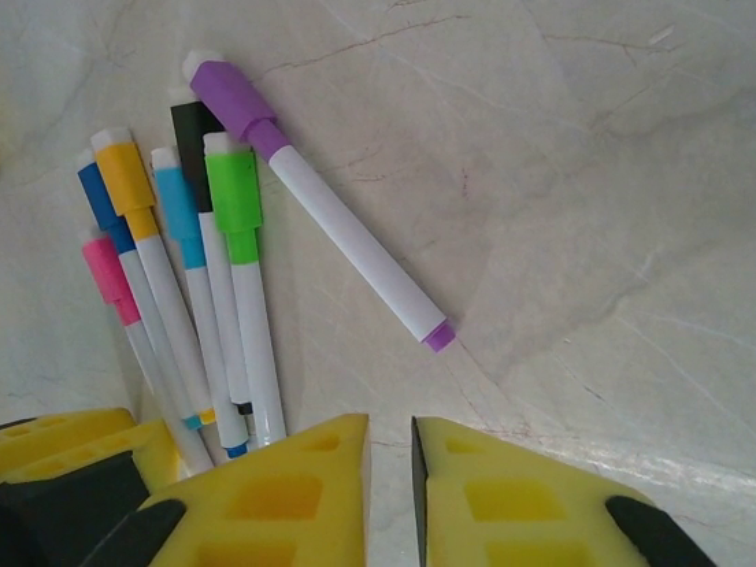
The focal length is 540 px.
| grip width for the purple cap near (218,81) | 1.4 cm |
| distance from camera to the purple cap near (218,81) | 15.6 cm |
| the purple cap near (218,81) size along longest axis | 3.5 cm |
